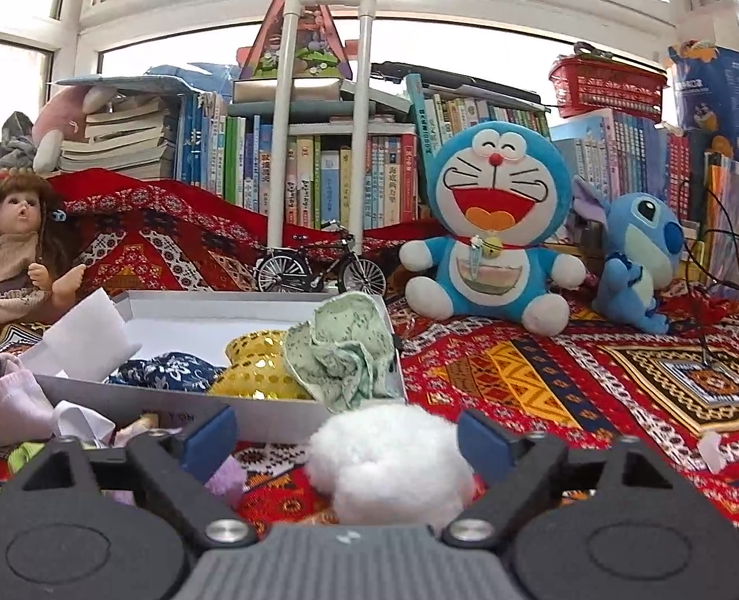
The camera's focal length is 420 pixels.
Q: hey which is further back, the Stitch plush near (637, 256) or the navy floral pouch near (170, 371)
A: Stitch plush
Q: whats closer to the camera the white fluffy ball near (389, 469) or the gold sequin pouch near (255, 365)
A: white fluffy ball
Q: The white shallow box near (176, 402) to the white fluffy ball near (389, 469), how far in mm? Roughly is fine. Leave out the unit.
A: 136
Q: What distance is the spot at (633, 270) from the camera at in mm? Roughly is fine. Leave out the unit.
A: 443
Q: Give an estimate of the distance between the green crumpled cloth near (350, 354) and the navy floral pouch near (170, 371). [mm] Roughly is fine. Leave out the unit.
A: 122
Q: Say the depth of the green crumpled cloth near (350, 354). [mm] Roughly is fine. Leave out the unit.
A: 240
